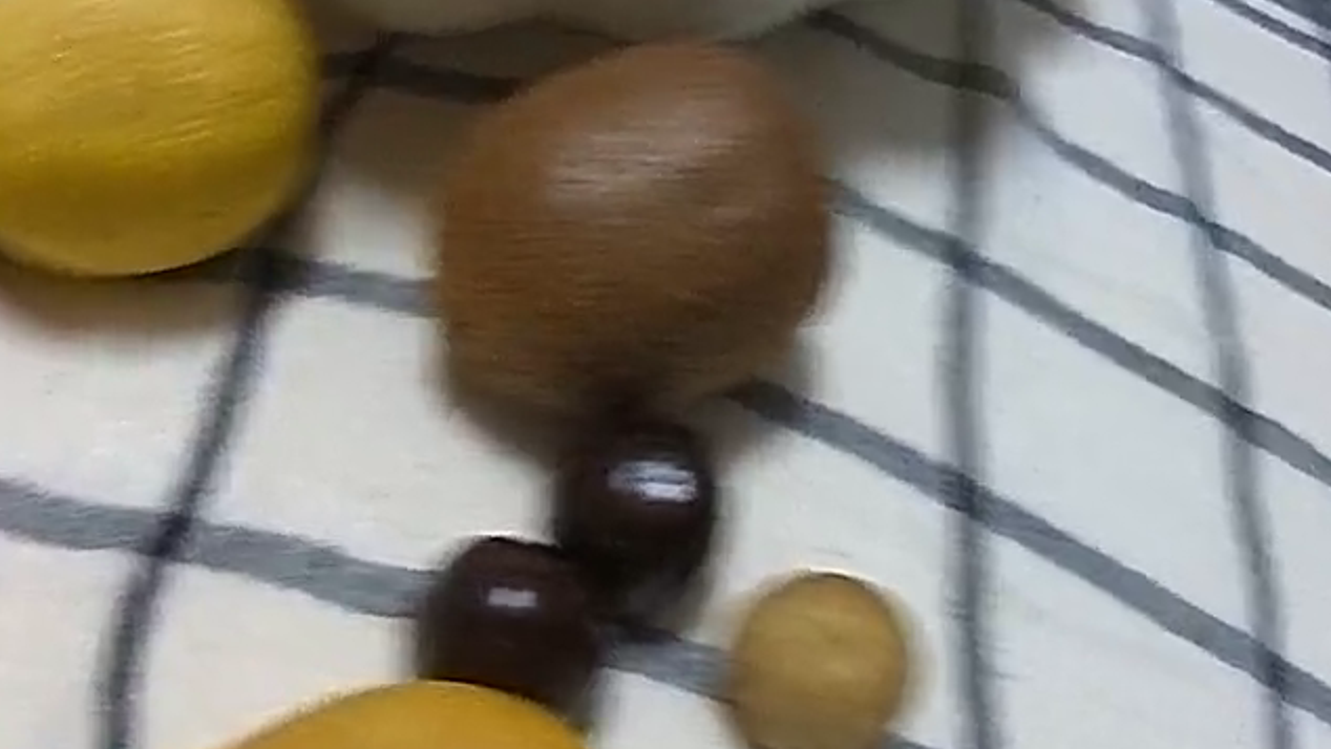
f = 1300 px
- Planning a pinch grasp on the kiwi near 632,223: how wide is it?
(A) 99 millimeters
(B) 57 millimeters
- (B)
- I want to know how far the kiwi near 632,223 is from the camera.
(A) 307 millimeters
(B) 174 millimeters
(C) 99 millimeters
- (B)
